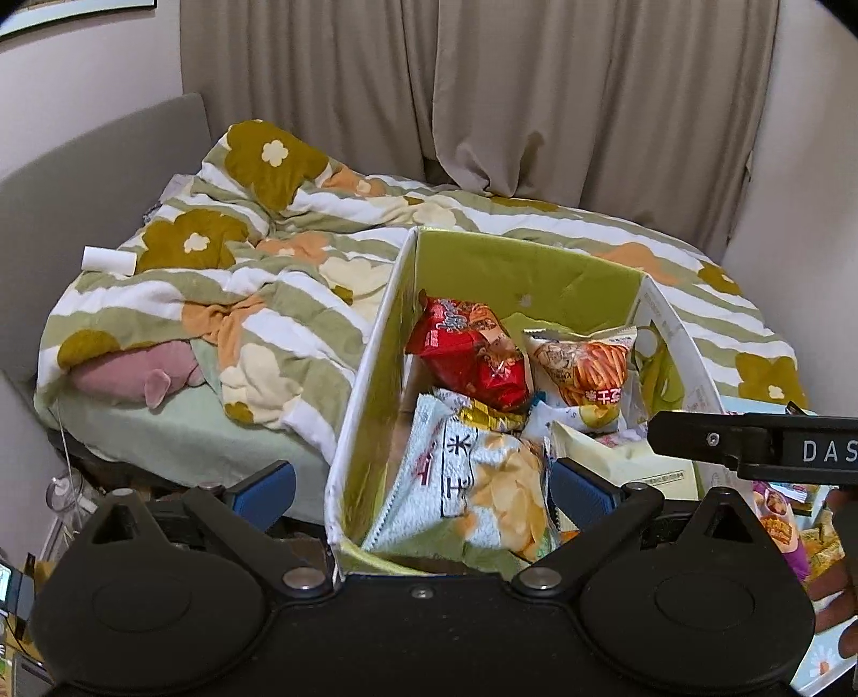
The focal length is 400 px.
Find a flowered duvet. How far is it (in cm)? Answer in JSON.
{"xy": [242, 290], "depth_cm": 70.3}
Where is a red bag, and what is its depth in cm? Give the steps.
Position in the image: (472, 354)
Opposite edges: (415, 326), (527, 372)
Size in pixels = √((527 - 415)² + (372 - 326)²) = 121 px
True size ≈ 10.3 cm
Distance from the camera = focal length × true size / size in pixels = 400 × 10.3 / 121 = 34.0 cm
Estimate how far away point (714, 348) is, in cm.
77.3
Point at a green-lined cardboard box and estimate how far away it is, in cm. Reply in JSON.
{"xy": [515, 268], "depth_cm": 37.3}
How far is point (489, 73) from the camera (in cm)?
99.0
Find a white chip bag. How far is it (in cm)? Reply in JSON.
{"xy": [483, 483], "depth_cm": 19.6}
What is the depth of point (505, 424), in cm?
29.4
